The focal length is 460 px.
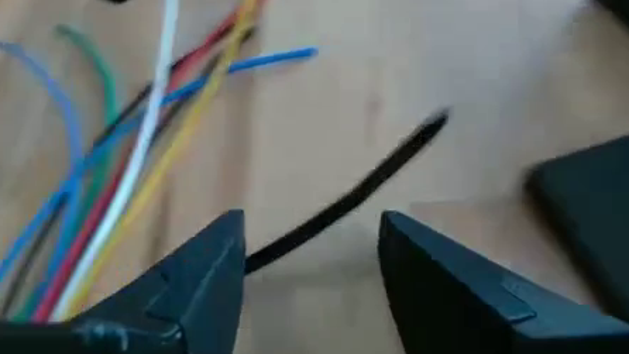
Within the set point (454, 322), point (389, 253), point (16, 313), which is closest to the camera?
point (454, 322)

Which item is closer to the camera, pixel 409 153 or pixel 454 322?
pixel 454 322

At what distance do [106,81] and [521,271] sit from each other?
150mm

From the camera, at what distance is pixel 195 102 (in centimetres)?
15.1

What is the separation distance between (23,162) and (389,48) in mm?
133

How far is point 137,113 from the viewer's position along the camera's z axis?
0.154 metres

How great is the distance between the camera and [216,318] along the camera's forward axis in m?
0.072

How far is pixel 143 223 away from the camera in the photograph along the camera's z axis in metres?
0.130

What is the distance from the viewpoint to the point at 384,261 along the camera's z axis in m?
0.103

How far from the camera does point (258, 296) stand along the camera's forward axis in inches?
4.45

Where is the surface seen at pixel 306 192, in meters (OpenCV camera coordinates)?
(-0.002, 0.004, 0.126)

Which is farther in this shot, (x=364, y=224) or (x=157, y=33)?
(x=157, y=33)

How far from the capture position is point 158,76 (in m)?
0.162

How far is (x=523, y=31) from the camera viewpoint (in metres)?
0.140

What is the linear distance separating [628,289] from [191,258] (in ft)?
0.271

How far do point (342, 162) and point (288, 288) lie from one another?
38 millimetres

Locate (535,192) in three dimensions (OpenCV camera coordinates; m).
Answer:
(0.051, 0.003, 0.111)

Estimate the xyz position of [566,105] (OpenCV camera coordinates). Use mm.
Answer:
(66, -19, 125)

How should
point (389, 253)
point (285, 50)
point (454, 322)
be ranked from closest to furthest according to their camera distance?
point (454, 322)
point (389, 253)
point (285, 50)

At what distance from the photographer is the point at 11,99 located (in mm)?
172

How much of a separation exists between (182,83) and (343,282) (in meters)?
0.091

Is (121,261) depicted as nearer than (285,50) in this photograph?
Yes
